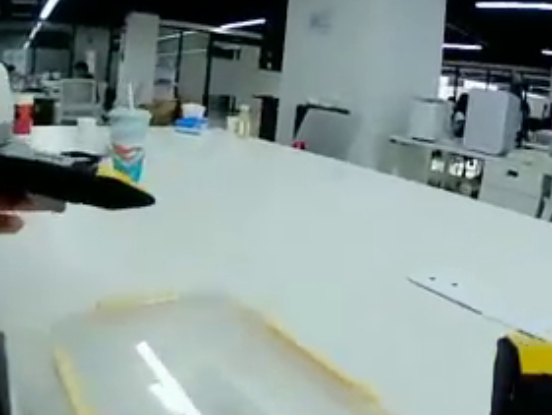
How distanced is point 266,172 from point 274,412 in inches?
35.42

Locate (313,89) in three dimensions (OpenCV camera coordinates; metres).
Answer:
(0.315, -0.962, 3.302)

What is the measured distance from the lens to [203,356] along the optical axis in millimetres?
339

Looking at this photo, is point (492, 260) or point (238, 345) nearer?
point (238, 345)

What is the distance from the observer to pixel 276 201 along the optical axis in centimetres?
85.7

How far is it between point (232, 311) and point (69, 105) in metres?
4.90

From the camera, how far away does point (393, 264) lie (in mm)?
583

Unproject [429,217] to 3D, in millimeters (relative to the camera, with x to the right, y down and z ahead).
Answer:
(329, 26, 850)

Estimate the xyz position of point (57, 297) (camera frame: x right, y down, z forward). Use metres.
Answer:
(-0.225, 0.100, 0.384)

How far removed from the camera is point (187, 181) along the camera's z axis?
0.94 meters

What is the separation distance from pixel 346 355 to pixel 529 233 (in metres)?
0.64

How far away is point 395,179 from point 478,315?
31.83 inches

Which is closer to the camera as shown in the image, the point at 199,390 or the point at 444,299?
the point at 199,390

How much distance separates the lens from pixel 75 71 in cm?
555.5

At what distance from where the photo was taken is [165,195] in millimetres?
805

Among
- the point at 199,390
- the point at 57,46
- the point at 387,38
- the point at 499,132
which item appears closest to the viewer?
the point at 199,390

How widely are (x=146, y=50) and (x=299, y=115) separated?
3740 millimetres

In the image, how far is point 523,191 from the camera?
6.657ft

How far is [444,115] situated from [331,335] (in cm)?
261.3

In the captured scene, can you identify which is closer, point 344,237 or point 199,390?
point 199,390

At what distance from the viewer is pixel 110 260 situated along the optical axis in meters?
0.49

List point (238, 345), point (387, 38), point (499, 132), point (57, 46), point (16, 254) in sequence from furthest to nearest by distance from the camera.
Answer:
point (57, 46) → point (387, 38) → point (499, 132) → point (16, 254) → point (238, 345)

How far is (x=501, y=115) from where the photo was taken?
2199mm
